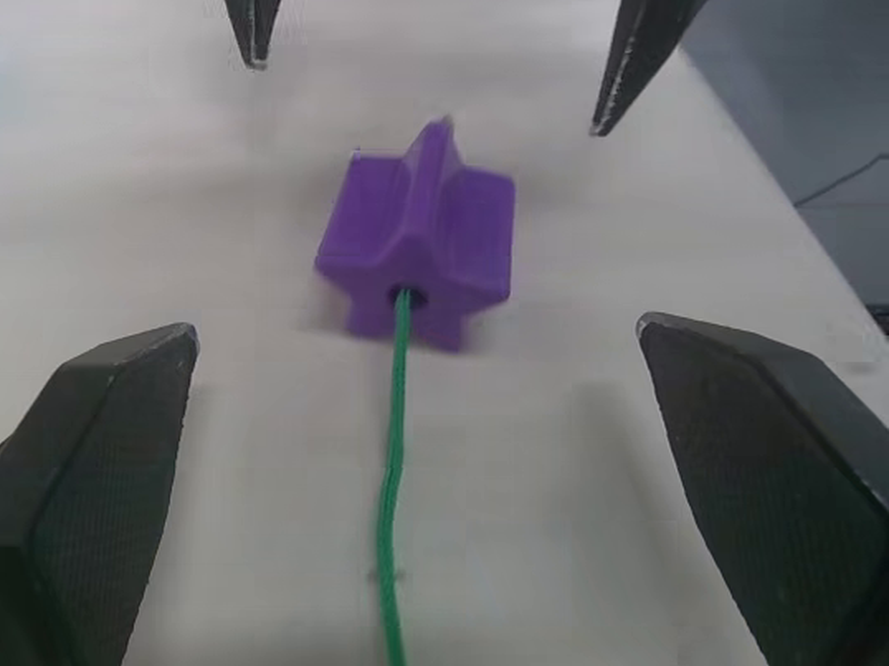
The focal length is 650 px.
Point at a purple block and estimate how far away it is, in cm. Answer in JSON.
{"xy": [420, 223], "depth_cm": 10.5}
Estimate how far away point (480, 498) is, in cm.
10.4
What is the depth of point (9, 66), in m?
0.182
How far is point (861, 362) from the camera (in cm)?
12.3
